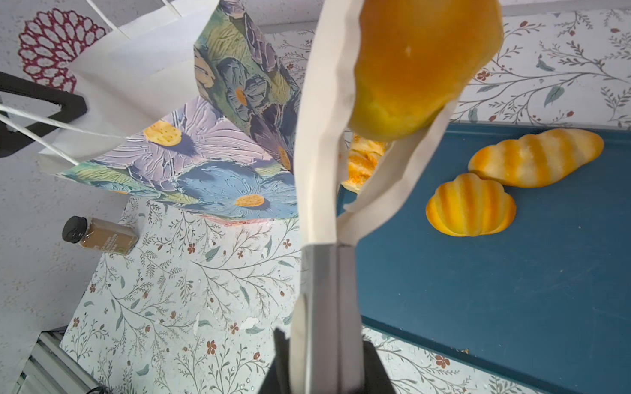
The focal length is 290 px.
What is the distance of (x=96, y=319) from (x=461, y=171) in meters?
0.684

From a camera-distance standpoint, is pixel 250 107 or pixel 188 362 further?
pixel 188 362

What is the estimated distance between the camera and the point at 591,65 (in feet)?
1.141

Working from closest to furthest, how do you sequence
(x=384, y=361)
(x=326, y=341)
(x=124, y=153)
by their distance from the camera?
(x=326, y=341) → (x=124, y=153) → (x=384, y=361)

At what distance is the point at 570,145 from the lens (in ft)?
0.973

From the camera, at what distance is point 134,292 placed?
54.9 centimetres

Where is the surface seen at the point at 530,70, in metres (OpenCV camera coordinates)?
(0.296, -0.164, 0.379)

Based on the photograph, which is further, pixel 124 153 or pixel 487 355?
pixel 487 355

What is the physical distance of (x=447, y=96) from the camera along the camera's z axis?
3.58 inches

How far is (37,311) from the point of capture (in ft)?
1.996

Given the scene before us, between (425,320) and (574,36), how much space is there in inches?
15.97

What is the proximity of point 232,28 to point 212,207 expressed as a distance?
192 mm

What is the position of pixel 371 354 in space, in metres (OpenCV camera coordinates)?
(0.017, 0.043, 0.084)

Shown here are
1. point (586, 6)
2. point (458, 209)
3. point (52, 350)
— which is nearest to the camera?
point (458, 209)

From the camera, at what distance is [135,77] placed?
1.110 ft

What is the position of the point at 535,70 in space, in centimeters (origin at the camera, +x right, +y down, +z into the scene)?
(30.1, -16.2, 37.5)

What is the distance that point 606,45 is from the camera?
0.348m

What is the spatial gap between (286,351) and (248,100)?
244 millimetres

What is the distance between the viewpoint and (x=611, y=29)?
1.152ft

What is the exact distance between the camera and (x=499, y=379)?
0.291 m

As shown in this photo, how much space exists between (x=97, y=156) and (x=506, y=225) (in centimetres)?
39.9

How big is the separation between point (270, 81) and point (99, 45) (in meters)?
0.175
